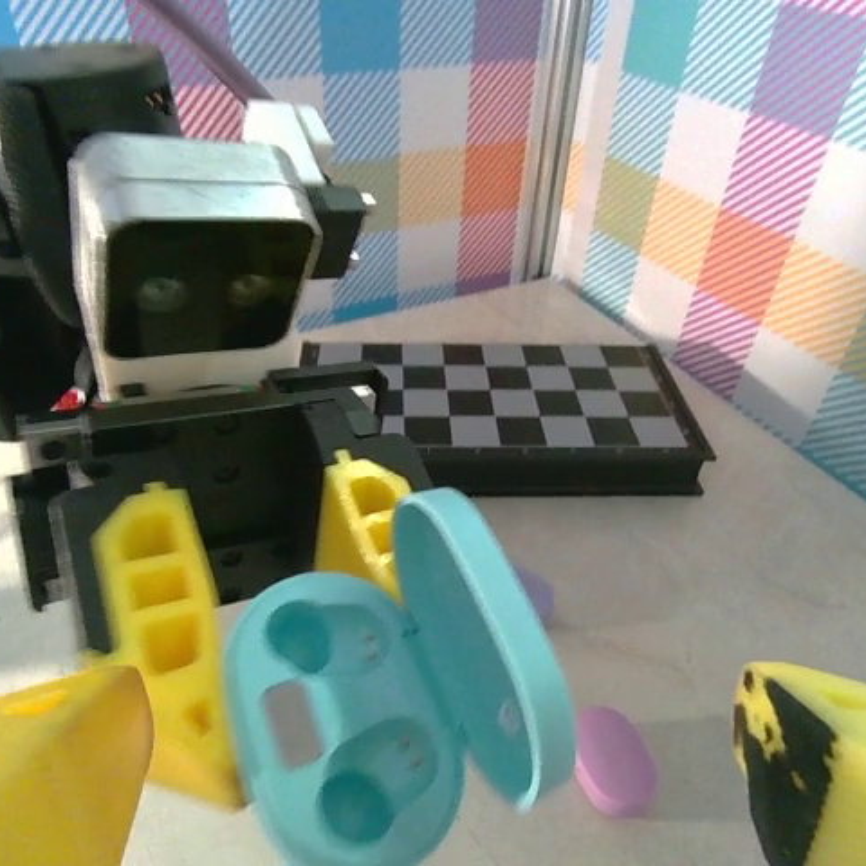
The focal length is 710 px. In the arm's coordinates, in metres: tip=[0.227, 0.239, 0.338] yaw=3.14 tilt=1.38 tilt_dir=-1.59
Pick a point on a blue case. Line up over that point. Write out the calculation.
Blue case: pixel (448, 675)
Where the gripper would land: (422, 846)
Error right in the image ≈ 0.005 m
Error up in the image ≈ 0.031 m
Image right, in the arm's axes = (cos(yaw), sin(yaw)) = (cos(3.14), sin(3.14)) = (-1.000, 0.002)
Image up, in the arm's axes = (-sin(yaw), cos(yaw)) = (-0.002, -1.000)
Move = error right × image right + error up × image up = 0.005 × (-1.000, 0.002) + 0.031 × (-0.002, -1.000) = (-0.005, -0.031) m
New position = tip + move = (0.227, 0.239) + (-0.005, -0.031) = (0.222, 0.208) m
Length of the move = √((-0.005)² + (-0.031)²) = 0.031 m
Lined up to begin with (within 0.02 m)? 0.031 ≥ 0.02, so no
